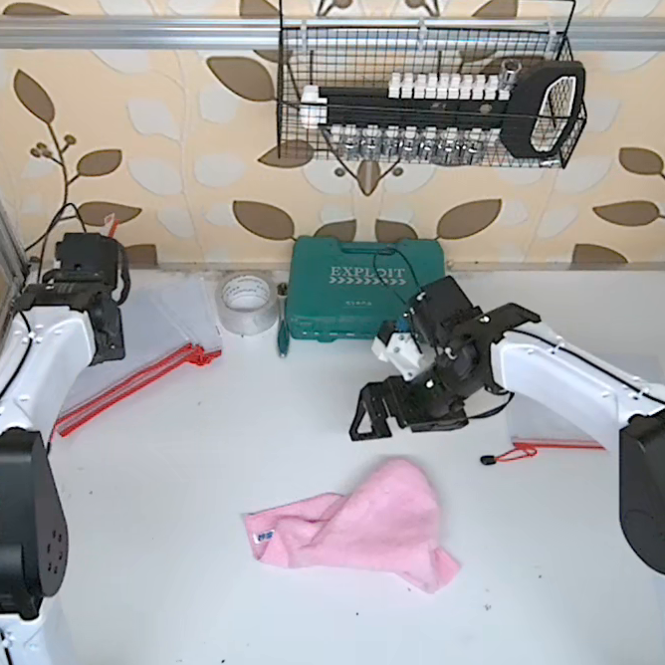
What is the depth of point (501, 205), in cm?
117.1
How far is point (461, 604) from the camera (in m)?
0.90
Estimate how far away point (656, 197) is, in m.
1.16
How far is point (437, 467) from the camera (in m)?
0.98
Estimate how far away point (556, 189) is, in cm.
114.0
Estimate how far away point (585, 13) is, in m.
0.92
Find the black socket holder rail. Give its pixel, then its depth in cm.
(413, 116), 86.0 cm
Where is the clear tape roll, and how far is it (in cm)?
(247, 304), 116.8 cm
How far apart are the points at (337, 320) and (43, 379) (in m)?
0.57
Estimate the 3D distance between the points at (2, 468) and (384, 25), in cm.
71.9
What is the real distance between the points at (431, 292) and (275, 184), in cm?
41.5
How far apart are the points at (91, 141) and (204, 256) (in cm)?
26.7
